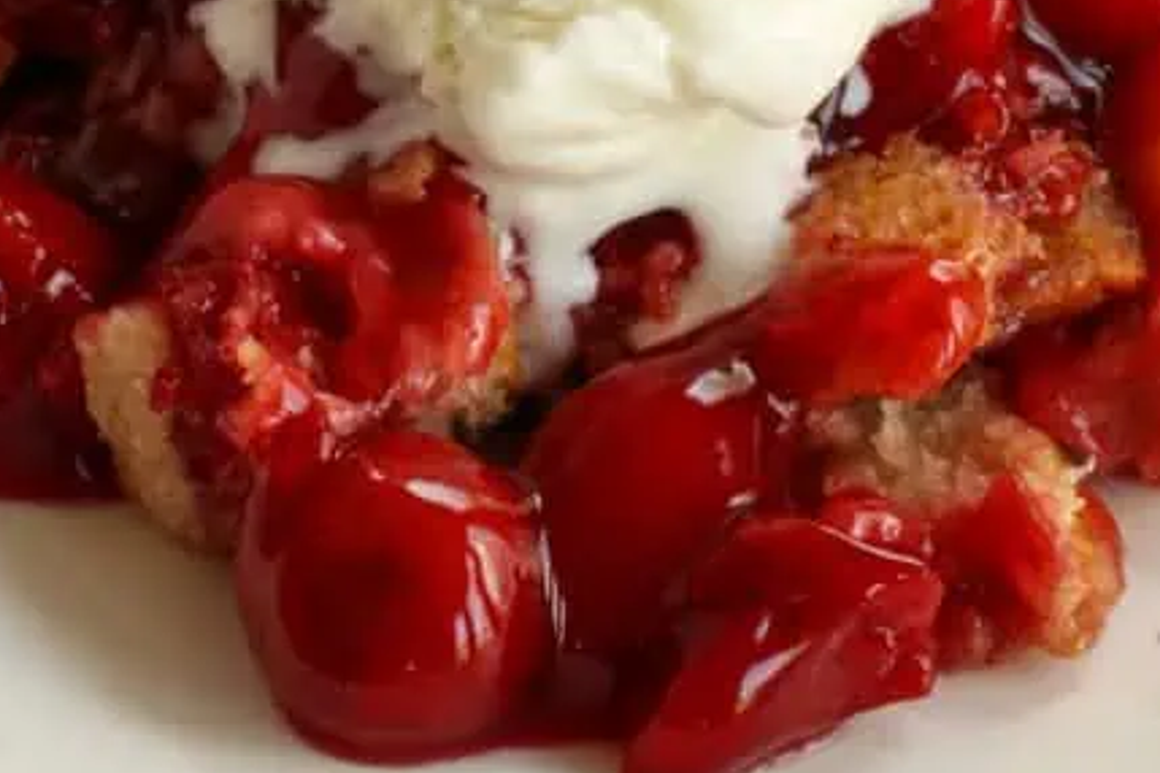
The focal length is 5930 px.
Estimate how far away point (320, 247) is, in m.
0.451
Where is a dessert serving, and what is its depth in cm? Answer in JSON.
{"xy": [588, 106], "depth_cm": 45.5}
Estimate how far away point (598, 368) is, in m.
0.458
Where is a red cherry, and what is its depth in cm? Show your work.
Location: (355, 282)
Edges: (179, 231), (506, 331)
Size in pixels = √((506 - 179)² + (331 - 231)²) = 342 px
Actual size ≈ 2.6 cm
Distance from the camera = focal length × actual size / size in pixels = 5930 × 2.6 / 342 = 45.1 cm
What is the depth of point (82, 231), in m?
0.466
